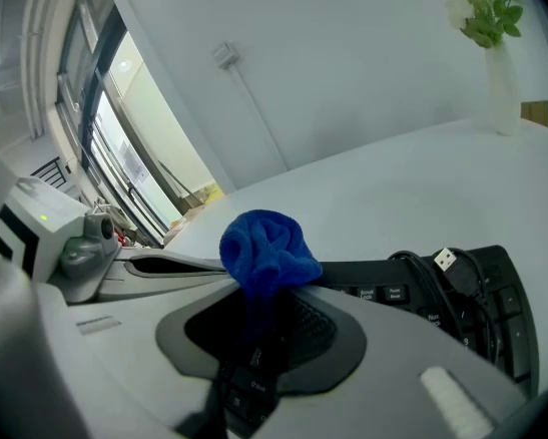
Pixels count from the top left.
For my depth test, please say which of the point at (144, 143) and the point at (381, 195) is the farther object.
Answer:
The point at (144, 143).
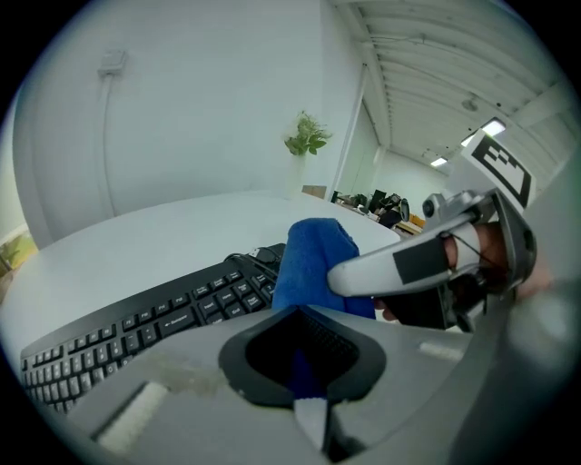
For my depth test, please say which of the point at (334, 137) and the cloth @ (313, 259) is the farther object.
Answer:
The point at (334, 137).
